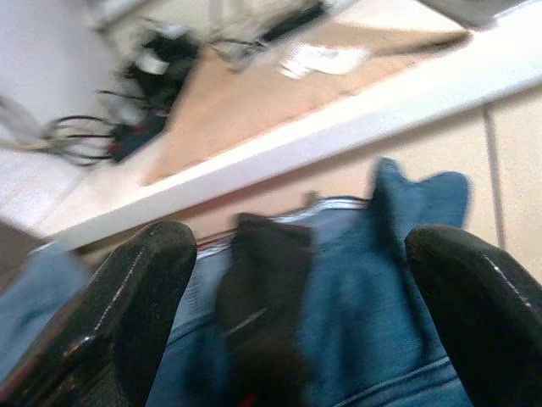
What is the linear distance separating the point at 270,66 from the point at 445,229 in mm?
520

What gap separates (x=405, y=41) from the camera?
0.387 metres

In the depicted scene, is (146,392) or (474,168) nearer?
(146,392)

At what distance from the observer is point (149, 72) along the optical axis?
0.668 meters

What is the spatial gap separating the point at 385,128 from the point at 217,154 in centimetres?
19.4

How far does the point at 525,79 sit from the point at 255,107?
29.0cm

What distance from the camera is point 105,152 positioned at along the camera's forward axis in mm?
642

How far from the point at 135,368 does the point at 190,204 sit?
1.209ft

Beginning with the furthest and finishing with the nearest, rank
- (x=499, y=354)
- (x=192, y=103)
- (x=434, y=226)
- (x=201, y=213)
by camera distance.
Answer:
(x=192, y=103) → (x=201, y=213) → (x=434, y=226) → (x=499, y=354)

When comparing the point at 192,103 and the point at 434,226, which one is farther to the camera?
the point at 192,103

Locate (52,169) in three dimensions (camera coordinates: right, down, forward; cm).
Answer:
(-36.0, -5.8, 55.5)

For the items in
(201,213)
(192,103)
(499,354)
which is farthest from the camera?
(192,103)

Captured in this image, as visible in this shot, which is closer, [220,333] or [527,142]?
[220,333]

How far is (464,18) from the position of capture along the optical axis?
1.189 ft

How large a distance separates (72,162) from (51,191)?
6.9 centimetres

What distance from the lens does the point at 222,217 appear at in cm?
44.2

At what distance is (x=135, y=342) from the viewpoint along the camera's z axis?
0.218 feet

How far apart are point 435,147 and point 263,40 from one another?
48.8cm

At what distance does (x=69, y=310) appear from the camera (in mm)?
60

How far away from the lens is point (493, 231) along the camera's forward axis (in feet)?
1.359

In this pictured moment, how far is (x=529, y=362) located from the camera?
5.9 centimetres

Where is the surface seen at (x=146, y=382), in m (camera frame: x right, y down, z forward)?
(-0.027, 0.038, 0.074)

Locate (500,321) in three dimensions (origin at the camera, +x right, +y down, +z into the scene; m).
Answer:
(0.043, 0.022, 0.064)
